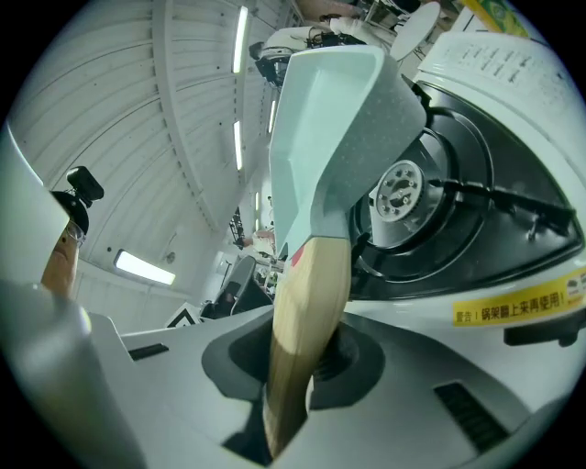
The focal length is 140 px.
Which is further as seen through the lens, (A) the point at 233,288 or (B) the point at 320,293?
(A) the point at 233,288

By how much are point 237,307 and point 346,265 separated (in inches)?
7.95

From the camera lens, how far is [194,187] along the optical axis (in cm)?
241.6

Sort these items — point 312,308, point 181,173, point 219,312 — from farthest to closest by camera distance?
point 181,173 > point 219,312 > point 312,308

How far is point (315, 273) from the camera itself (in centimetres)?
7.0

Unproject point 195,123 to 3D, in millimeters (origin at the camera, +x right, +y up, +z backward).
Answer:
(-1779, 2022, -1819)

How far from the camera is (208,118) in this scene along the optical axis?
6.784 ft

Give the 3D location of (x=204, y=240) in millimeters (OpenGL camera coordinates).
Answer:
(-2550, -184, -3635)

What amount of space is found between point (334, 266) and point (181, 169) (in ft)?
10.031

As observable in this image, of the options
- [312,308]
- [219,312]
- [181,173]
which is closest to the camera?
[312,308]

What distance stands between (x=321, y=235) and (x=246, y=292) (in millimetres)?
198

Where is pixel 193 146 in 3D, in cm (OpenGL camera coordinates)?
(-189.7, 166.7, -203.7)

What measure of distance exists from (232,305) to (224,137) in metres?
4.091

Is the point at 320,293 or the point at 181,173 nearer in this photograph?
the point at 320,293

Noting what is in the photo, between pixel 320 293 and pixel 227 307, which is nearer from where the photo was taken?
pixel 320 293

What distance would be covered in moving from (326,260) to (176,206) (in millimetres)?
3132

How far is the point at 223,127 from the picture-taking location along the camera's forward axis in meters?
2.670

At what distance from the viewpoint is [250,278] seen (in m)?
0.228

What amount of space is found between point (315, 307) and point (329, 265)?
0.023 metres

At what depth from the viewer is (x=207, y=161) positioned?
2676 millimetres

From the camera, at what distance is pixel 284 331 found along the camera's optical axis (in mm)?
68

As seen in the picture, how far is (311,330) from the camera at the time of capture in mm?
66

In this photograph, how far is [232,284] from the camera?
21.4 cm
